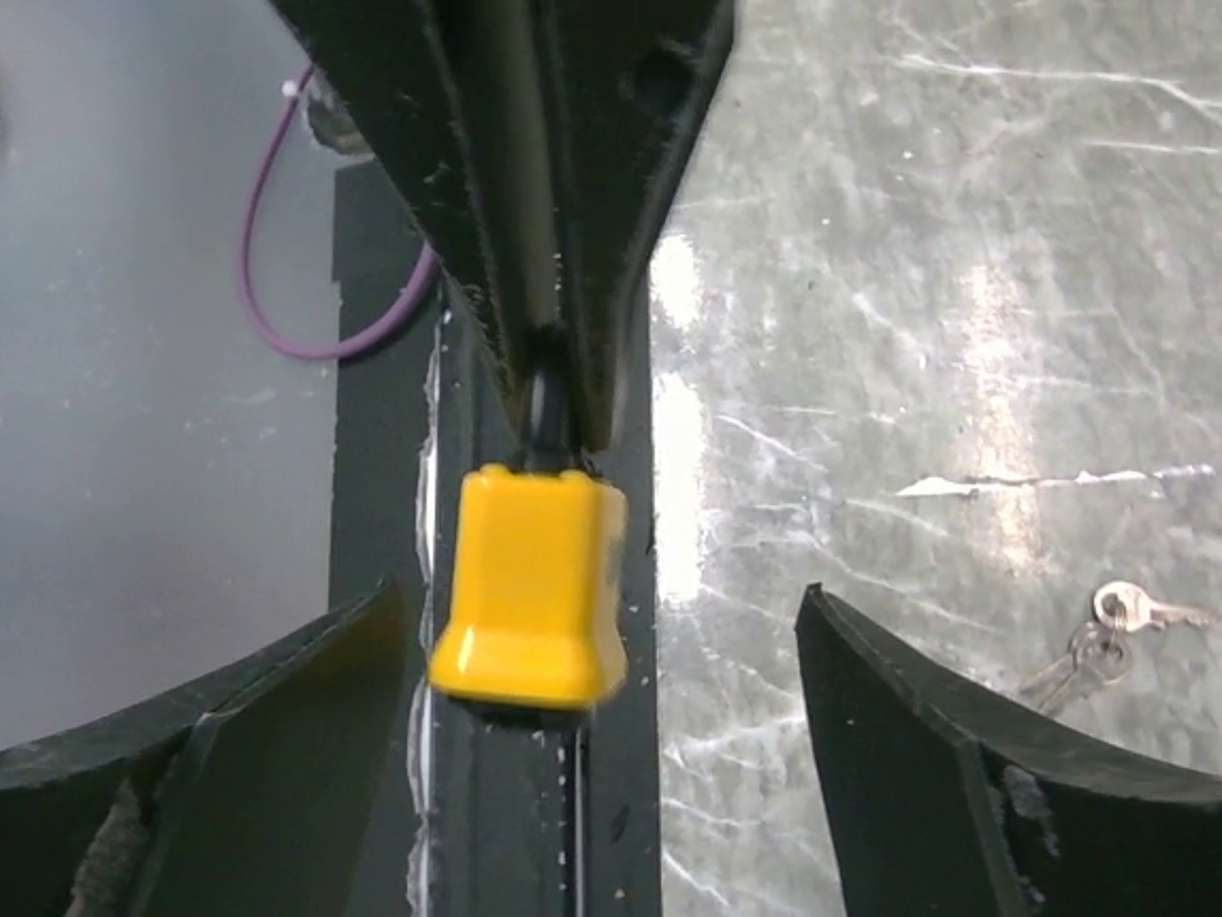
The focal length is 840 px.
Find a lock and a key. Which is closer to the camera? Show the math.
Lock: at (529, 638), depth: about 12.6 cm
Key: at (1127, 608), depth: about 30.2 cm
Compare the depths: 12.6 < 30.2
Answer: lock
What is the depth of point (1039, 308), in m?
0.333
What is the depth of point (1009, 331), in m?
0.335
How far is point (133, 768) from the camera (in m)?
0.073
